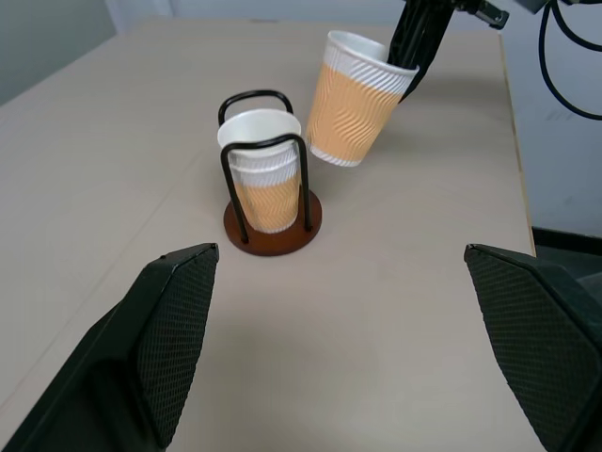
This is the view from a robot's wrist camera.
1. How far apart, point to point, are the surface at <405, 347> and the surface at <201, 220>?
(A) 12 cm
(B) 42 cm
(C) 23 cm
C
2. How far off is the surface at <355, 242> from the surface at <378, 81>?
(A) 15 cm
(B) 8 cm
A
3. what depth is the surface at <355, 242> at
(A) 16 cm
(B) 35 cm
(C) 165 cm
(D) 76 cm
B
4. How much distance separates the camera from the surface at <401, 305>?
(A) 30 cm
(B) 56 cm
A
